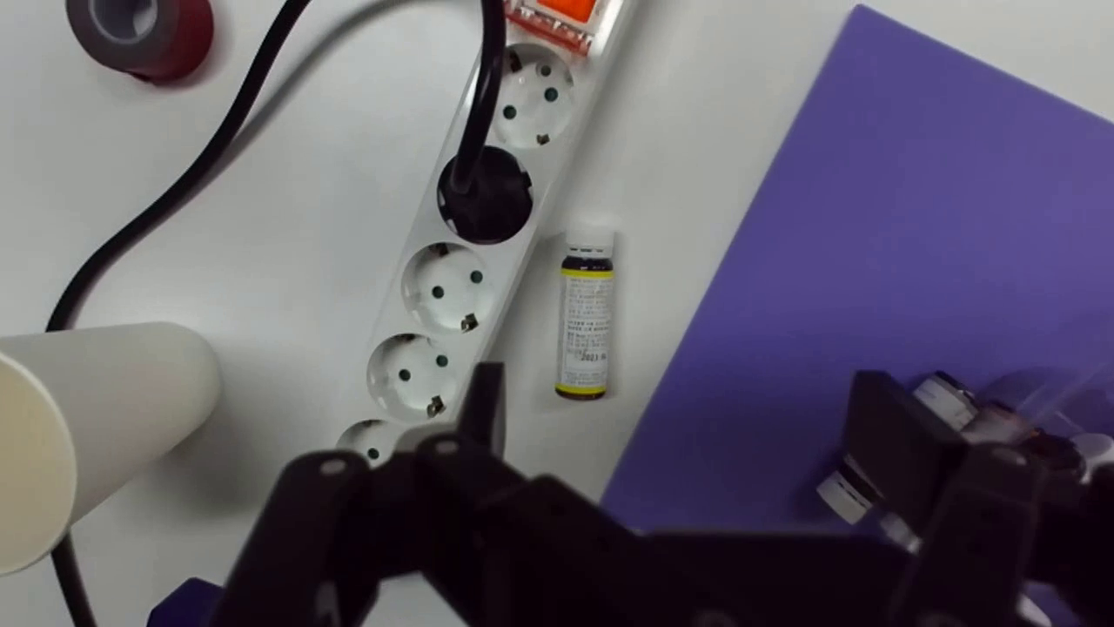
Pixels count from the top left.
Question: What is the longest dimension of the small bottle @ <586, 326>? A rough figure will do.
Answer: 0.08 m

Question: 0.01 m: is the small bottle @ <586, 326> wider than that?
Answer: Yep

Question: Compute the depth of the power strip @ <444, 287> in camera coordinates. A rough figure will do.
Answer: 0.29 m

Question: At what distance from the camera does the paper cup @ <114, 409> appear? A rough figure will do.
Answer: 0.25 m

